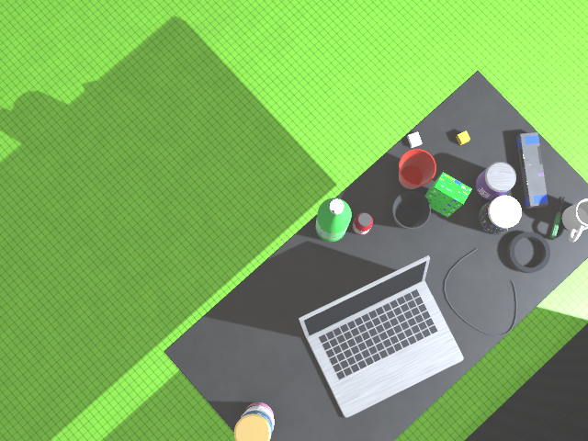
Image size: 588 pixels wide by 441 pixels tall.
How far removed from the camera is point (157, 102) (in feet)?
9.90

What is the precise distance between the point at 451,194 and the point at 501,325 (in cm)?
37.7

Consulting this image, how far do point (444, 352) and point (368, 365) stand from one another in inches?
7.19

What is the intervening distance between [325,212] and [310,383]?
0.44 m

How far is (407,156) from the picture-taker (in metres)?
2.01

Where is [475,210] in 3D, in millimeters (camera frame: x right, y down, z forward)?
(446, -24, 2071)

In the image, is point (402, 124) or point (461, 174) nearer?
point (461, 174)

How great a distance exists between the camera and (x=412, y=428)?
9.340ft

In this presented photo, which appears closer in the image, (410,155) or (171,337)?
(410,155)

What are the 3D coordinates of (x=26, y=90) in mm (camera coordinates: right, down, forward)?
(-962, -467, 3027)

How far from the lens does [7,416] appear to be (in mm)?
2855

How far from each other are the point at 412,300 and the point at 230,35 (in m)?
1.44

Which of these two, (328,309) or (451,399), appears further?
(451,399)

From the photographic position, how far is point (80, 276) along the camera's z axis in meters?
2.93

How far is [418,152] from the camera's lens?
2.00 m

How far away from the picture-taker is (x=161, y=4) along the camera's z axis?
307.5 cm

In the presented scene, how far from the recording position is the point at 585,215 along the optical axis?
2.06 m
